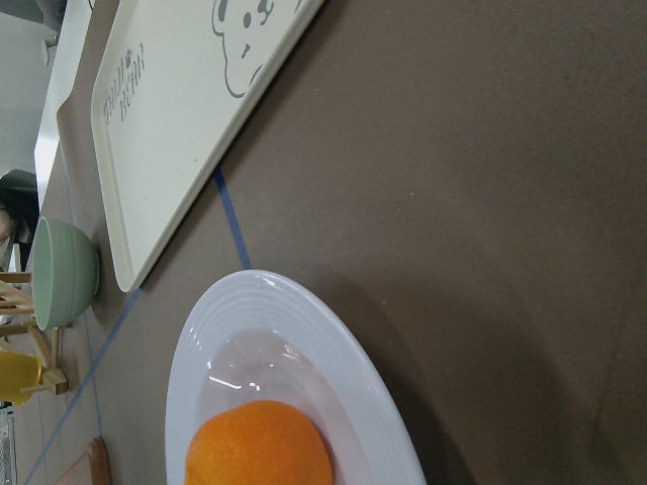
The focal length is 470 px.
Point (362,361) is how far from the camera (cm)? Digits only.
16.6
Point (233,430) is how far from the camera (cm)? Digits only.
21.3
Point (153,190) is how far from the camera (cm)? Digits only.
42.2
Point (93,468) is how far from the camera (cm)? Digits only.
52.7
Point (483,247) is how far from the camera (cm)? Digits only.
17.1
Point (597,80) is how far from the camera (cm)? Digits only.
14.2
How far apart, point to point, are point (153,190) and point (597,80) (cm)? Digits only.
36.8
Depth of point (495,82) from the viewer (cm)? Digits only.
16.8
